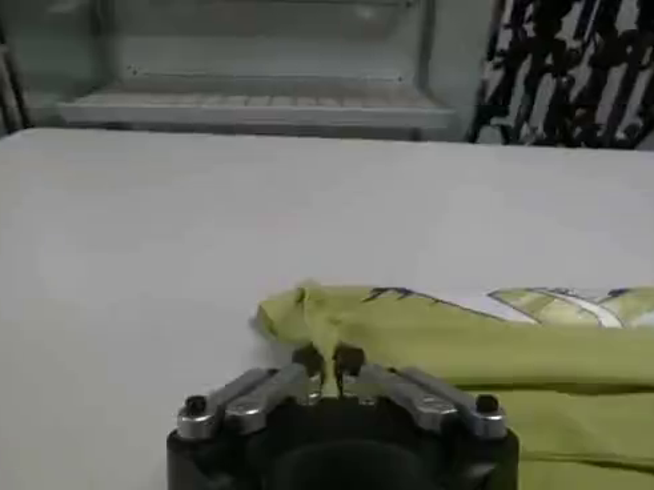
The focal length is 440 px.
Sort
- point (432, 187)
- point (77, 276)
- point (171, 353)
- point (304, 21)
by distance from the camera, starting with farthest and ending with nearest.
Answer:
1. point (304, 21)
2. point (432, 187)
3. point (77, 276)
4. point (171, 353)

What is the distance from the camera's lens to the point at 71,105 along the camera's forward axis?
0.976 metres

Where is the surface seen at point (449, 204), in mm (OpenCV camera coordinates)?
(104, -34, 382)

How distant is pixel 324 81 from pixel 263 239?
1.006m

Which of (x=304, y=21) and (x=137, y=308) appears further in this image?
(x=304, y=21)

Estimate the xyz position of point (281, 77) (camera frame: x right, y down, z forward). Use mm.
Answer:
(-130, -473, 1244)

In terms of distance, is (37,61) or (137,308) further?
(37,61)

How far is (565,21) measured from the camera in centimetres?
104.6

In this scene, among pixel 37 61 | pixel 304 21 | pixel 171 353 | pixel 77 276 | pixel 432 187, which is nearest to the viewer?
pixel 171 353

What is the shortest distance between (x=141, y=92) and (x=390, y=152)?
2.707 ft

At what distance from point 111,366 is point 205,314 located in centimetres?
5.7

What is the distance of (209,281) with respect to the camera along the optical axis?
27.6 centimetres

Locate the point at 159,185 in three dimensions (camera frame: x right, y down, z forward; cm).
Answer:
(-16.1, -5.7, 41.3)

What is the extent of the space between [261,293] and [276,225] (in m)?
0.089

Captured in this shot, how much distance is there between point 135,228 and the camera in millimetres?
337

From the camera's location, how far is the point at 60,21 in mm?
1022

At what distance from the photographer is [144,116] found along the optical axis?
3.202 feet

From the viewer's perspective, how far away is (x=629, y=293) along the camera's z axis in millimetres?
266

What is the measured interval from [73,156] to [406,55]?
42.45 inches

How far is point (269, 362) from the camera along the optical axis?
21.2cm

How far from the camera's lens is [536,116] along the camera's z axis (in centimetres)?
114.7

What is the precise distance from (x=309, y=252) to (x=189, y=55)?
117.8cm

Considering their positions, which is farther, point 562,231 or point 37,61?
point 37,61
